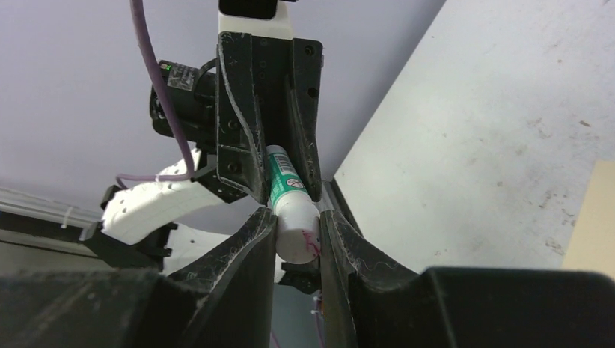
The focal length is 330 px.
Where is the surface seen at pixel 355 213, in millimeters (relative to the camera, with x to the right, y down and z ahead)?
(102, 84, 689)

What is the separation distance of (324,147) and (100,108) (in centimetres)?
49.2

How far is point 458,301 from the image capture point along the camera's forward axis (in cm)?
3.1

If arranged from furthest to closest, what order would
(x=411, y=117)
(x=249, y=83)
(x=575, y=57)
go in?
(x=411, y=117), (x=575, y=57), (x=249, y=83)

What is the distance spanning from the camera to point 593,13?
1.272ft

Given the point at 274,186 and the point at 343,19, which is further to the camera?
the point at 343,19

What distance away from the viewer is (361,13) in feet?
2.15

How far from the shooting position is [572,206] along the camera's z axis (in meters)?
0.34

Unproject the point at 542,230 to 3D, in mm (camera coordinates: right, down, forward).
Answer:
(264, 63, 363)

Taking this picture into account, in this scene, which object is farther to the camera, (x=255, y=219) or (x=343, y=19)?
(x=343, y=19)

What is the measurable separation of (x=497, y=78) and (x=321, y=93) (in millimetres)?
359

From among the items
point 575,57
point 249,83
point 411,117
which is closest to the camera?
point 249,83

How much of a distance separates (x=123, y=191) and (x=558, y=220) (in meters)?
0.54

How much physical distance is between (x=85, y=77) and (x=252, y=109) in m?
0.59

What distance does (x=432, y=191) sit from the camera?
522mm

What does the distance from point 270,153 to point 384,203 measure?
1.504 ft

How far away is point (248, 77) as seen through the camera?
0.21 metres

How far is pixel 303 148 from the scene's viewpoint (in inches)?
7.37

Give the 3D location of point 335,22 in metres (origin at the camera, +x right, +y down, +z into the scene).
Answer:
(0.057, -0.306, 0.655)

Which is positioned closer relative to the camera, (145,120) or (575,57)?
(575,57)

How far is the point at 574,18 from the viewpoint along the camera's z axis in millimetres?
407

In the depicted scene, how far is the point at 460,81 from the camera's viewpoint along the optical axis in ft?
1.78

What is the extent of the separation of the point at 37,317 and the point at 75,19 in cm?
71.1
